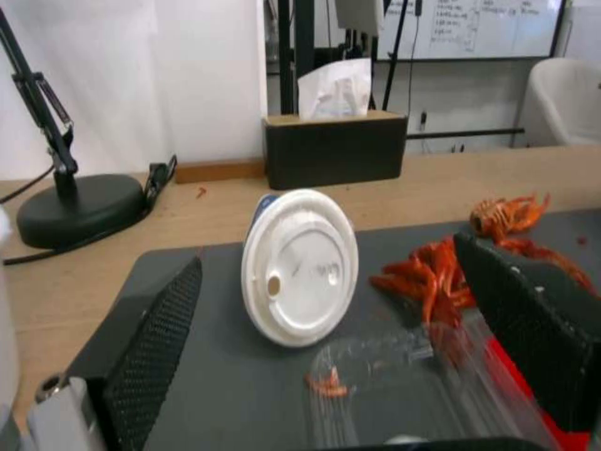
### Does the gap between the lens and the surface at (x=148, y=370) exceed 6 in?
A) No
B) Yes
A

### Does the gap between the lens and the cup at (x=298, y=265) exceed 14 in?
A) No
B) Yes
A

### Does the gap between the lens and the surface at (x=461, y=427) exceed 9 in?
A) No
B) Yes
A

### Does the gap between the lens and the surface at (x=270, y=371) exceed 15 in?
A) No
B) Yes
A

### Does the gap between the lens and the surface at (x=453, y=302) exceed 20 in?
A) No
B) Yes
A

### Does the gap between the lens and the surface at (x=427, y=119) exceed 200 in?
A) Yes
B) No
B

